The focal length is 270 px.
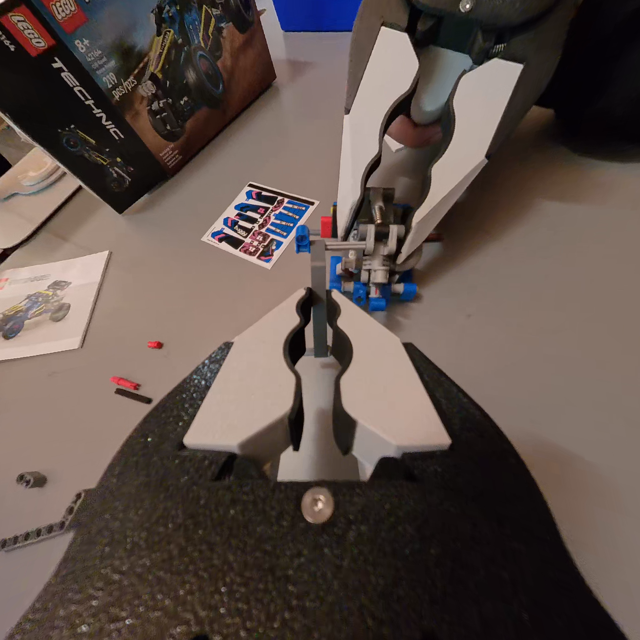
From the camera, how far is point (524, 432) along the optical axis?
14.0 centimetres

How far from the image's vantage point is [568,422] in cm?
13.8

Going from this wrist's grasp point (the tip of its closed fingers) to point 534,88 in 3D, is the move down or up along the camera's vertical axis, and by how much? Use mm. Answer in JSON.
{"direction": "up", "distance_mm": 93}

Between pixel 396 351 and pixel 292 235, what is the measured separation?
0.170 metres

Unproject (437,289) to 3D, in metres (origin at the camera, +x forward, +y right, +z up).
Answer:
(0.184, 0.080, 0.021)

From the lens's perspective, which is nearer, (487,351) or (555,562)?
(555,562)

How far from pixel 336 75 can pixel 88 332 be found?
1.267 feet

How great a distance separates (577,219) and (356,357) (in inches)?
8.10

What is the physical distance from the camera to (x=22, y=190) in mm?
348

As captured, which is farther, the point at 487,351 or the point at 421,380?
the point at 487,351

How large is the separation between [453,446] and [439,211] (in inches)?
4.84

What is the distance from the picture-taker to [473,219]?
201mm

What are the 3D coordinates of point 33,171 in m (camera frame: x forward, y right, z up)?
(0.354, -0.378, 0.196)

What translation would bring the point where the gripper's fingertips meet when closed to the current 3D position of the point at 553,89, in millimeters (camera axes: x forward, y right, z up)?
(49, 175, 159)

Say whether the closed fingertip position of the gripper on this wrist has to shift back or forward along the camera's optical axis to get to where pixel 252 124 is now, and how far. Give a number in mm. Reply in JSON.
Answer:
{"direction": "forward", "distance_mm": 164}

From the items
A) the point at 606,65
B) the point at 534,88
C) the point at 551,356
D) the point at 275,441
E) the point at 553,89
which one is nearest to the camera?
the point at 275,441

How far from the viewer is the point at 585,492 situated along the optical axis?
0.413 feet

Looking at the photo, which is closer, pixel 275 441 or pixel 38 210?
pixel 275 441

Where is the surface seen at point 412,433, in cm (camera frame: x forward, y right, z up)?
(6.7, 2.3, -2.8)

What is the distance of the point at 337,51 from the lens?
0.345 metres

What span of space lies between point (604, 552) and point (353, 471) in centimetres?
11.1

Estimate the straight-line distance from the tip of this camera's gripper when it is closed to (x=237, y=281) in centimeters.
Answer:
10.0

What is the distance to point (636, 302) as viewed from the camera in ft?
0.509

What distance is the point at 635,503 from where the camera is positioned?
0.121 metres

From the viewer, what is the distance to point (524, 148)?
0.718 feet

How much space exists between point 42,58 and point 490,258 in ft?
1.165

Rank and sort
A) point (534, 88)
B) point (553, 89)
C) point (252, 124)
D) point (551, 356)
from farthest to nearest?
point (252, 124) → point (553, 89) → point (551, 356) → point (534, 88)
